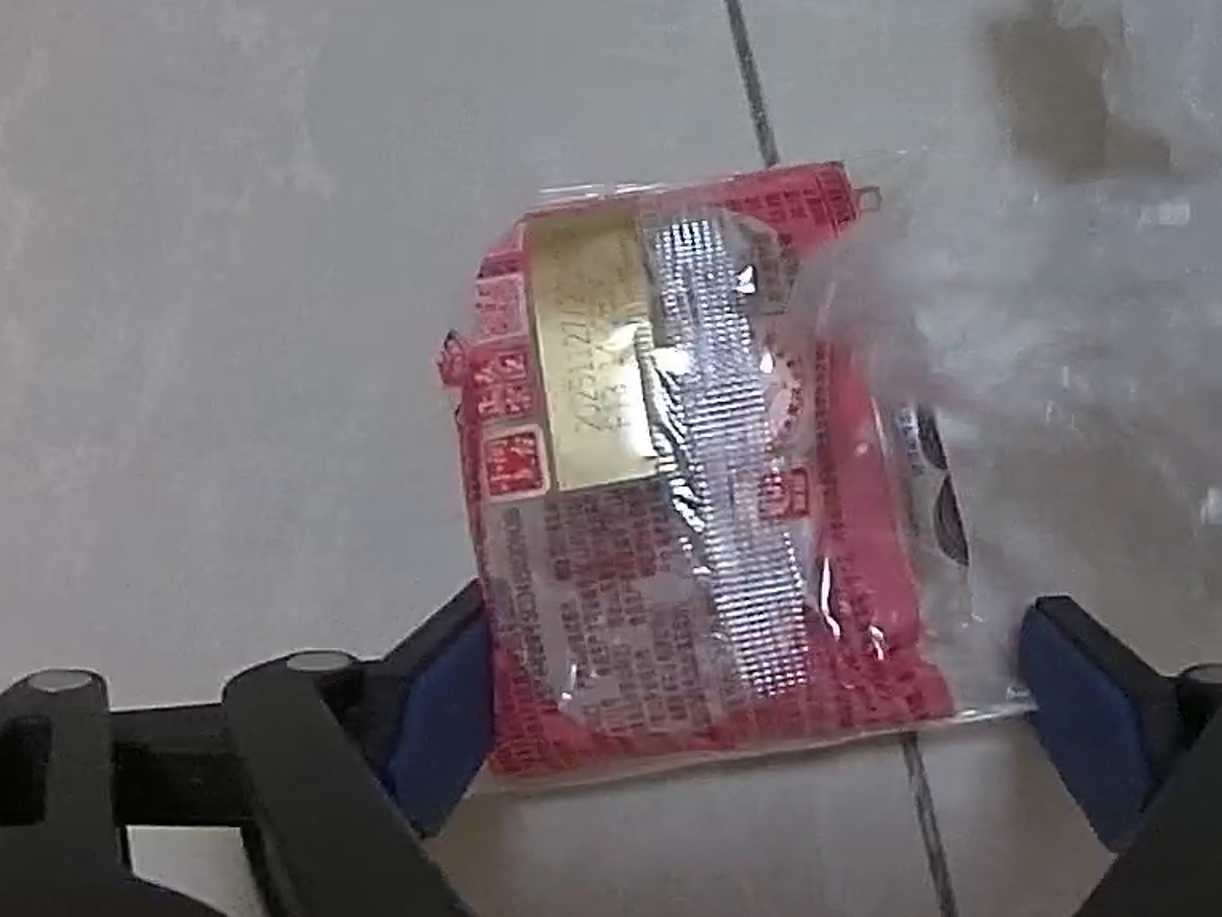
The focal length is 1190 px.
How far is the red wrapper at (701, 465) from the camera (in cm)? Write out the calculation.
True span ≈ 6.1 cm
Opposite edges: (664, 190), (741, 753)
Apparent span = √((741 − 664)² + (753 − 190)²) = 568 px
Depth = focal length × true span ÷ apparent span = 1190 × 6.1 ÷ 568 = 12.8 cm
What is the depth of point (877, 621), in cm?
12.0
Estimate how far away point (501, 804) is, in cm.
13.6
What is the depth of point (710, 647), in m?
0.118
